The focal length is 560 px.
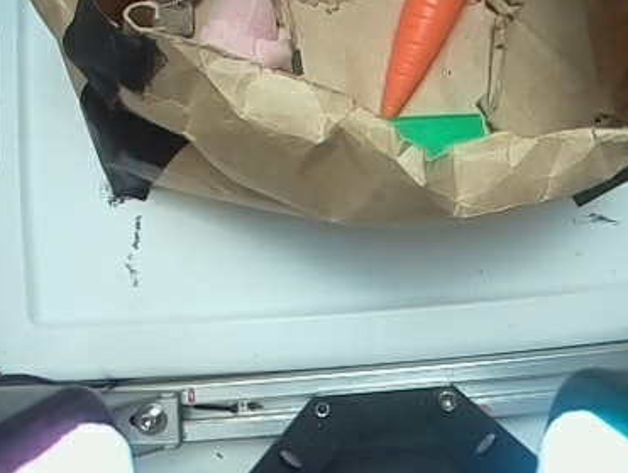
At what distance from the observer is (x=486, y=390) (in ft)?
1.03

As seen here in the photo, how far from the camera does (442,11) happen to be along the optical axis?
0.970 ft

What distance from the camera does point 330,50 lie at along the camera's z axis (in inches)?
12.16

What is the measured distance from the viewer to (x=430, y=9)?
29.5 centimetres

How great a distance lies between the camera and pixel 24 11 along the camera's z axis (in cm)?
32.5

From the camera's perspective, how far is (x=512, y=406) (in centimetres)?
31.4

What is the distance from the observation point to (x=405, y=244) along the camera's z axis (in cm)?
31.6

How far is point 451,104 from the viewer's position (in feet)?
1.00

